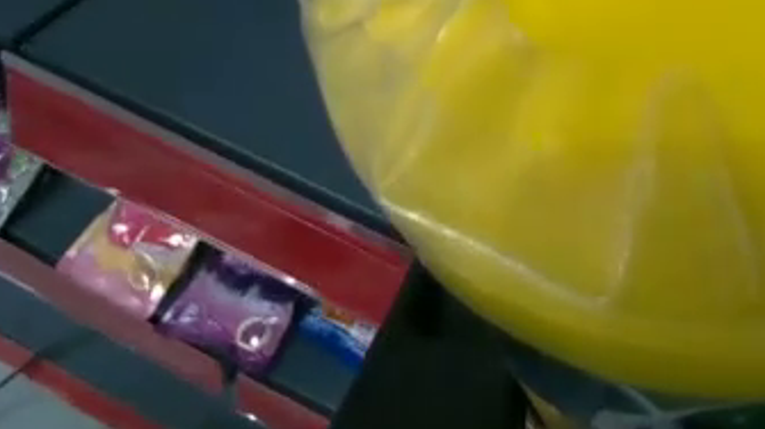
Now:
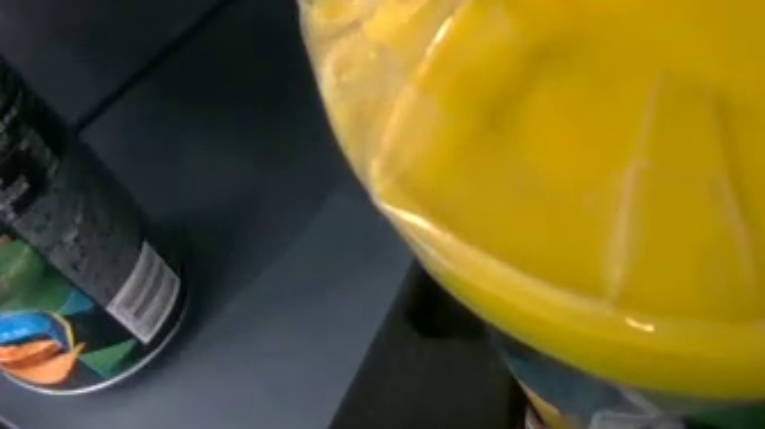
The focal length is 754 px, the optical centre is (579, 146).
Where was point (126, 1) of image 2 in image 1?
out of view
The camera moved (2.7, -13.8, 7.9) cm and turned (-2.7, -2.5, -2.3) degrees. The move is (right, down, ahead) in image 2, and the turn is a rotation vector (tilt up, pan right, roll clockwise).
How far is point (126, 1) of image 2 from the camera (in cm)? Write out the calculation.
In image 1: out of view, so can't triangulate
Depth ~ 37.1 cm
